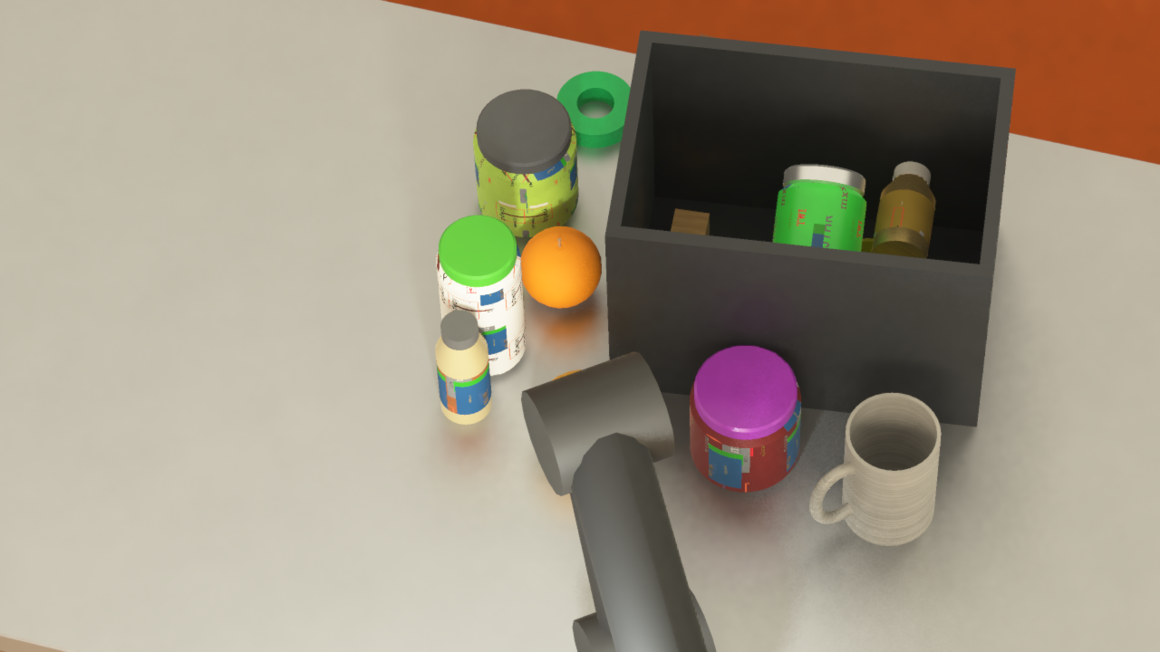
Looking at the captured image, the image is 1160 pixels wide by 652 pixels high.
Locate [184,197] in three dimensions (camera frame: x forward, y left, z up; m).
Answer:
(3.531, 0.334, 0.108)

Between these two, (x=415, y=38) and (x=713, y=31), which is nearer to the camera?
(x=415, y=38)

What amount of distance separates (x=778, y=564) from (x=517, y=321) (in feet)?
0.95

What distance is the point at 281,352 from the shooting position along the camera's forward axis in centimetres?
344.4

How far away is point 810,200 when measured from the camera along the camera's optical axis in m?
3.31

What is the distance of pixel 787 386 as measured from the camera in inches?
130.05

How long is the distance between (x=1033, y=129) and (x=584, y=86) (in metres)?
0.65

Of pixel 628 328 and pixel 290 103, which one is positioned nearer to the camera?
pixel 628 328

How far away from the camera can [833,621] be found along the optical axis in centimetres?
329.5

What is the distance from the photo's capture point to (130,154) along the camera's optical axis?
3556 mm

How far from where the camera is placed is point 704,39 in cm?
333.3

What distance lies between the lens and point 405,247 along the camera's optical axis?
11.475 feet

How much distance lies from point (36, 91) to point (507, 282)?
0.52 metres

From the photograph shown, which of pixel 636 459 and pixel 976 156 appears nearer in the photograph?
pixel 636 459

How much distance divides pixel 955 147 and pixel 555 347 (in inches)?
14.43

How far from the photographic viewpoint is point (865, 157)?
3.42 m

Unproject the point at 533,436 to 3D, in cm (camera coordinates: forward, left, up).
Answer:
(305.7, 3.4, -8.0)

